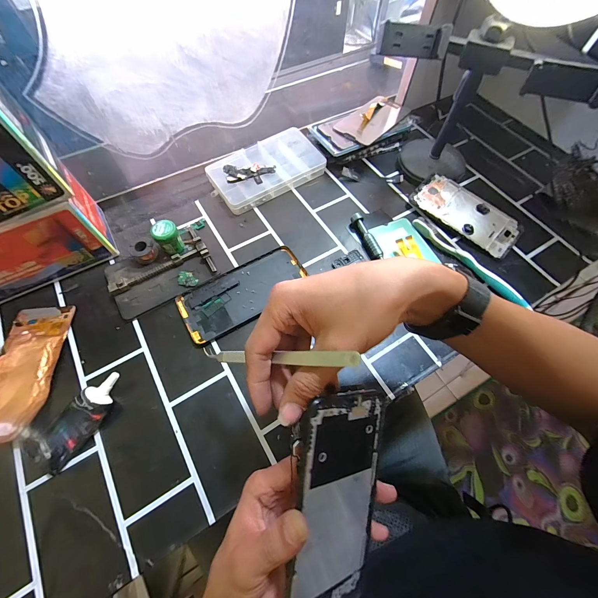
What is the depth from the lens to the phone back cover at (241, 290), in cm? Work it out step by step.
Edge pixels: (185, 326), (301, 264)
Actual size parallel to the image plane ≈ 16.9 cm
Size in pixels = √((301 − 185)² + (326 − 264)²) = 132 px
Focal length ≈ 280 px
Distance from the camera = focal length × actual size / size in pixels = 280 × 16.9 / 132 = 35.8 cm
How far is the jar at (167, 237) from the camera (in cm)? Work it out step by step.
Edge pixels: (161, 220), (180, 254)
Actual size parallel to the image plane ≈ 5.3 cm
Size in pixels = √((180 − 161)² + (254 − 220)²) = 39 px
Distance from the camera = focal length × actual size / size in pixels = 280 × 5.3 / 39 = 38.1 cm
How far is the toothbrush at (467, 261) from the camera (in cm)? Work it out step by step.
Edge pixels: (414, 219), (531, 309)
Actual size parallel to the image plane ≈ 20.1 cm
Size in pixels = √((531 − 414)² + (309 − 219)²) = 148 px
Distance from the camera = focal length × actual size / size in pixels = 280 × 20.1 / 148 = 38.0 cm
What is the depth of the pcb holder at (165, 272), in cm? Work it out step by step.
Edge pixels: (111, 297), (207, 247)
Actual size parallel to the image plane ≈ 14.2 cm
Size in pixels = √((207 − 111)² + (297 − 247)²) = 108 px
Distance from the camera = focal length × actual size / size in pixels = 280 × 14.2 / 108 = 36.8 cm
